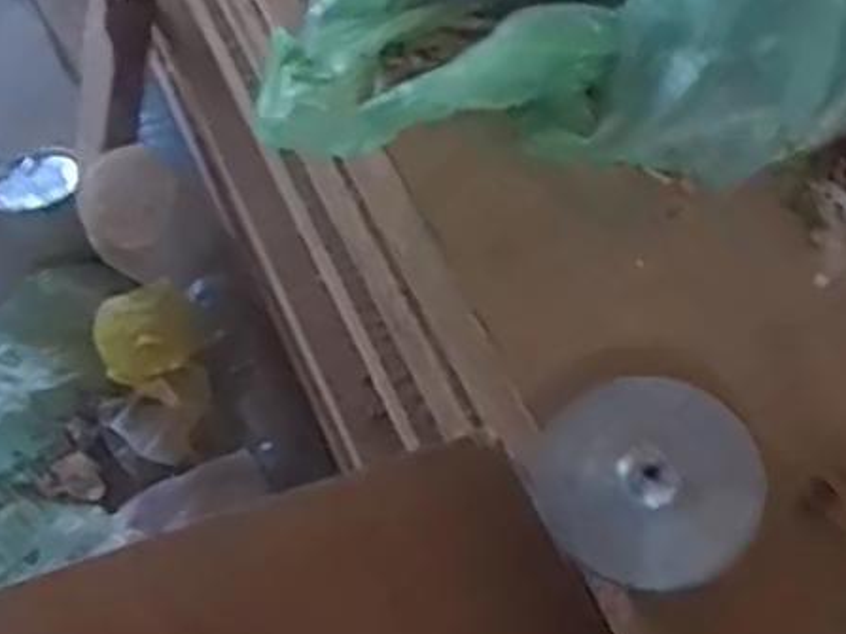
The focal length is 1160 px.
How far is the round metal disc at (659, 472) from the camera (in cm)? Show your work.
Opposite edges: (525, 483), (768, 485)
Real size ≈ 10.1 cm
Apparent size = √((768 - 525)² + (485 - 483)²) = 243 px
Distance = focal length × real size / apparent size = 1160 × 10.1 / 243 = 48.2 cm
